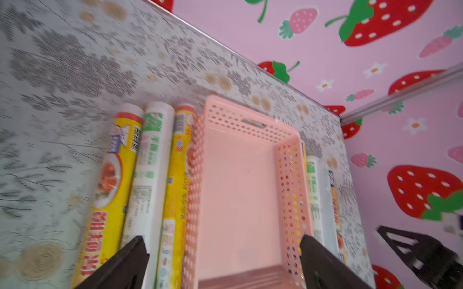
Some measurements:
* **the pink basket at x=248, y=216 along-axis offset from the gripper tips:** 189 millimeters.
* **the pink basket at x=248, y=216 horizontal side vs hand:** Right.
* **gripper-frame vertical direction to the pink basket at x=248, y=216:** Down.
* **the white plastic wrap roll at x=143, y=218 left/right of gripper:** Left.
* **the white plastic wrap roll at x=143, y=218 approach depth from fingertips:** 95 millimeters.
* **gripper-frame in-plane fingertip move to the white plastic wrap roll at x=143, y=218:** Left: 113 millimeters; down: 91 millimeters.
